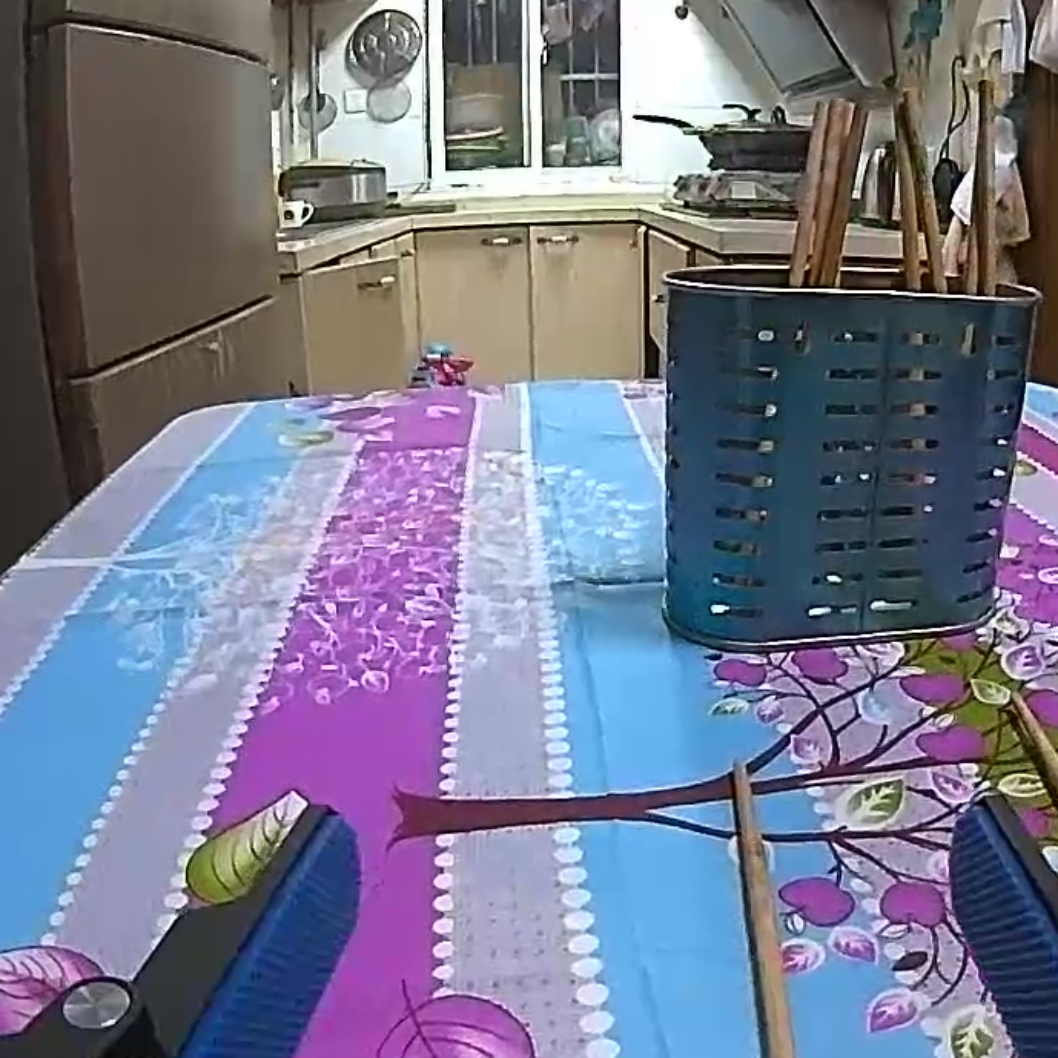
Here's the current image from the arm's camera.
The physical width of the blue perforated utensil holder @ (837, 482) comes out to 14 cm.
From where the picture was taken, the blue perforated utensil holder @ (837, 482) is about 35 cm away.
